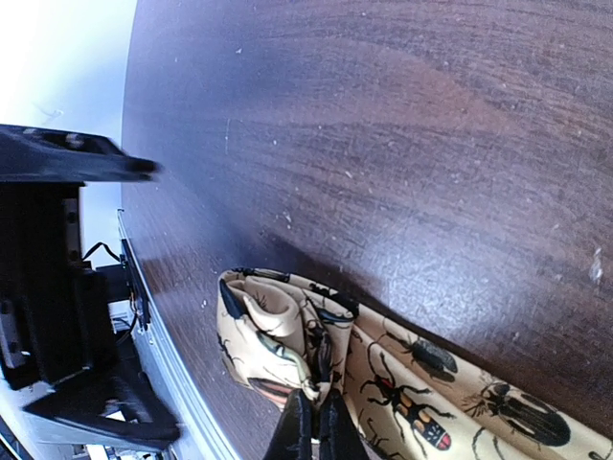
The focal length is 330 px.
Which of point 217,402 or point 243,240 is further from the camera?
point 217,402

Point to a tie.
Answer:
(422,403)

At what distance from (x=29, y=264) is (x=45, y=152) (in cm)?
6.9

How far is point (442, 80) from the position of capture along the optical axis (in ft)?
0.225

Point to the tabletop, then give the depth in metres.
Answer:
(383,125), 0.085 metres

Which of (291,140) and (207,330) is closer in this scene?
(291,140)

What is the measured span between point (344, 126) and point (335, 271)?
4.7cm

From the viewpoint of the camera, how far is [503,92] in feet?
0.189

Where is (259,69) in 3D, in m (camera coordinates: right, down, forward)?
(-0.023, -0.069, 0.130)

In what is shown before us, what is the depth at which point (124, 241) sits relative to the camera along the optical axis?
21.54 inches

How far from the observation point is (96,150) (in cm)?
11.5

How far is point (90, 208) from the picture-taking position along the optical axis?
586 millimetres

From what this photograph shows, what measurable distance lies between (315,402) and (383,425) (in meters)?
0.023

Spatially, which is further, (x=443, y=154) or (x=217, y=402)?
(x=217, y=402)

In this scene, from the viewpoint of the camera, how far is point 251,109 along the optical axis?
0.137 meters

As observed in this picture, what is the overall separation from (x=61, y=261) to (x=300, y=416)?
5.40 inches

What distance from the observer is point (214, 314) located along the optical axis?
0.667 ft

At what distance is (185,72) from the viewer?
207mm

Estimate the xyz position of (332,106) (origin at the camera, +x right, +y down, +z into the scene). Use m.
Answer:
(0.007, -0.038, 0.098)
